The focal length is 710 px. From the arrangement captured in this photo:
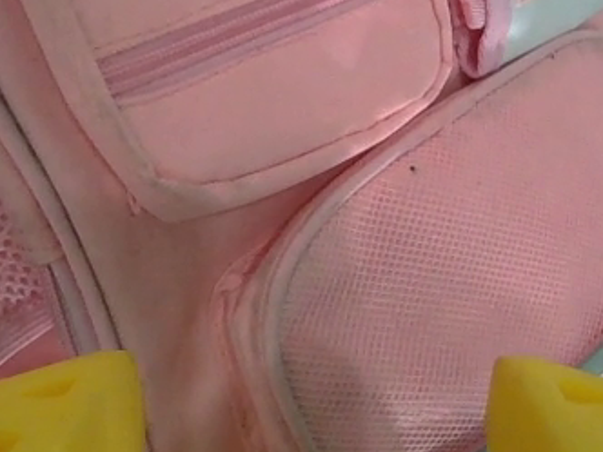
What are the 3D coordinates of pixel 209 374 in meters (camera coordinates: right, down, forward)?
(-0.023, 0.038, 0.185)

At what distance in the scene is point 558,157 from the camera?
0.771ft

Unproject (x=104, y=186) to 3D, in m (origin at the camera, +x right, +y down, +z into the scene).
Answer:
(-0.043, -0.009, 0.156)

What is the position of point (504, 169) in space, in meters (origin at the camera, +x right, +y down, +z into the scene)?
(0.062, -0.017, 0.217)

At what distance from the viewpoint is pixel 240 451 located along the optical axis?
0.629ft

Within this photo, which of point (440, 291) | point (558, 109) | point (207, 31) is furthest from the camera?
point (558, 109)

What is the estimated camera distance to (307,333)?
0.18 meters

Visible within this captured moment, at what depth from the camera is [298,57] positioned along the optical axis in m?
0.18

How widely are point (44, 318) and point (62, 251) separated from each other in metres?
0.03

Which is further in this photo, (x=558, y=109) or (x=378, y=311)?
(x=558, y=109)

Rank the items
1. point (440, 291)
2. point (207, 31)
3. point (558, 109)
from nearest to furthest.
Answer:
point (207, 31)
point (440, 291)
point (558, 109)

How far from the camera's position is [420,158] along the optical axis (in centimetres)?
19.8

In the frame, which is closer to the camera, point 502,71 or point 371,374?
point 371,374

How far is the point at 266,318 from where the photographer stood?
6.84 inches

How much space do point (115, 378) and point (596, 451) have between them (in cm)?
5.3

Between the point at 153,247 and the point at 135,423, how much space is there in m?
0.08

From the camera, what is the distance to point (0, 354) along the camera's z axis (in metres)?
0.17

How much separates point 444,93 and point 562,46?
0.07 meters

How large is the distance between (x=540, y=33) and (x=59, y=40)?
0.17m

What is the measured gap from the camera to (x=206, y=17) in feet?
0.55

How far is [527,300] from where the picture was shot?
21.5 centimetres

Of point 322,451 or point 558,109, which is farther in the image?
point 558,109

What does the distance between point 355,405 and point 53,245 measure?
85 mm
